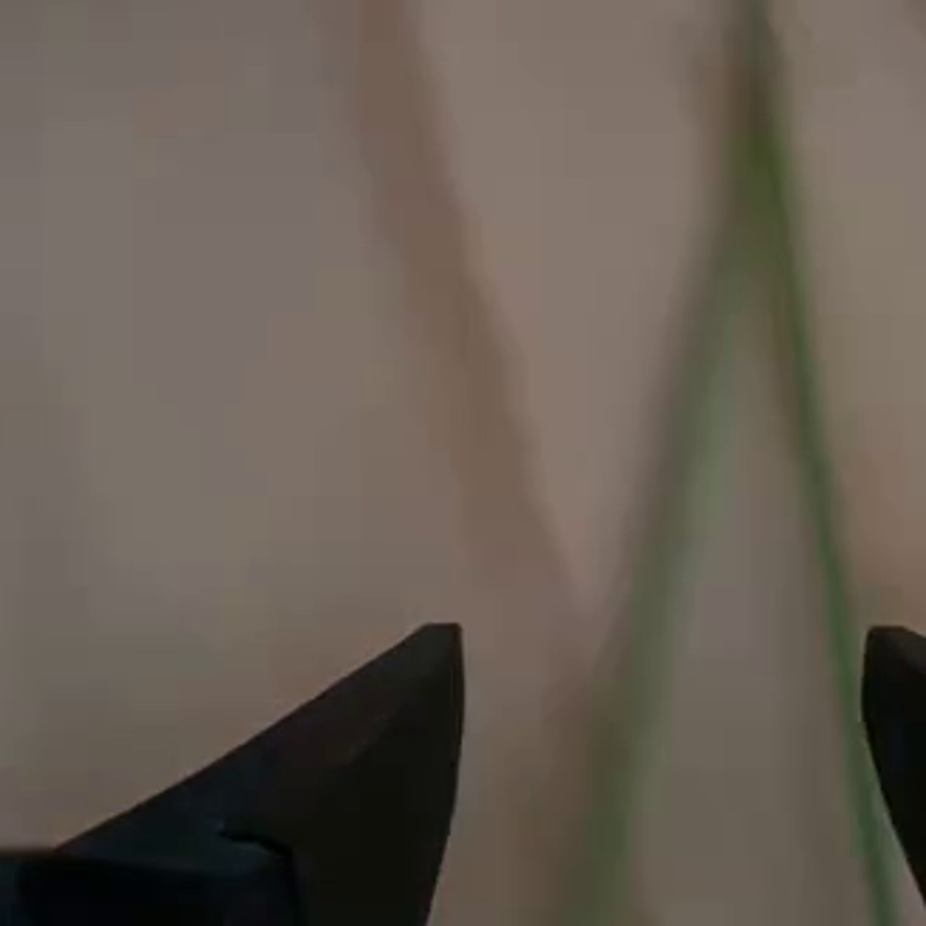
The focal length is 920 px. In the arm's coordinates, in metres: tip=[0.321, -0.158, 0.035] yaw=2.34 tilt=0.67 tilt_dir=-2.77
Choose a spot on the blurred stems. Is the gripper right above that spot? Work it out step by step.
Blurred stems: at (678, 564)
Where the gripper would land: (590, 694)
Error right in the picture ≈ 0.015 m
Error up in the picture ≈ 0.021 m
Picture right, in the arm's axes = (cos(yaw), sin(yaw)) = (cos(2.34), sin(2.34)) = (-0.696, 0.718)
Picture up, in the arm's axes = (-sin(yaw), cos(yaw)) = (-0.718, -0.696)
Move = error right × picture right + error up × picture up = 0.015 × (-0.696, 0.718) + 0.021 × (-0.718, -0.696) = (-0.026, -0.004) m
Goal = tip + move = (0.321, -0.158) + (-0.026, -0.004) = (0.295, -0.162) m
Length of the move = √((-0.026)² + (-0.004)²) = 0.026 m
Lined up (within 0.02 m)? 0.026 ≥ 0.02, so no
